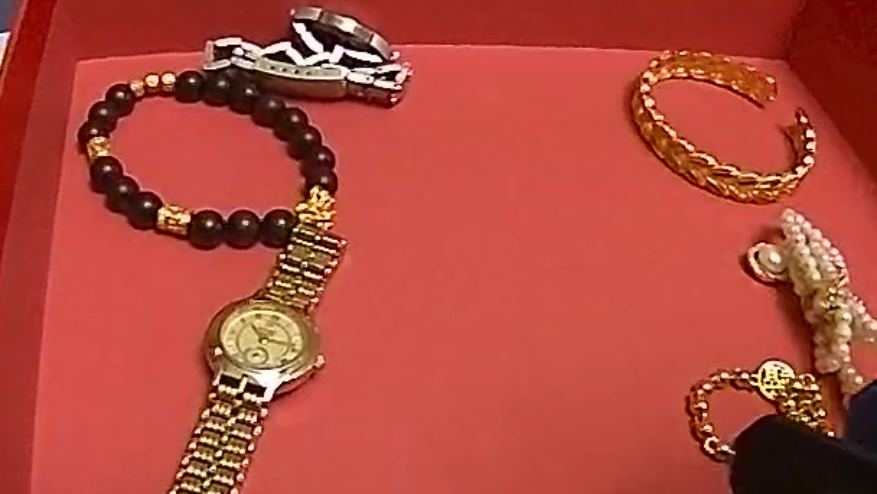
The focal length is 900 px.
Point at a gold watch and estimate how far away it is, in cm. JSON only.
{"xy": [261, 345], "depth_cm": 17.5}
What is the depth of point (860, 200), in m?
0.225
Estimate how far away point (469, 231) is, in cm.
20.8
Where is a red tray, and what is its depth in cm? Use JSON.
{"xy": [527, 306], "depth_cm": 19.4}
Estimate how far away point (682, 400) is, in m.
0.180
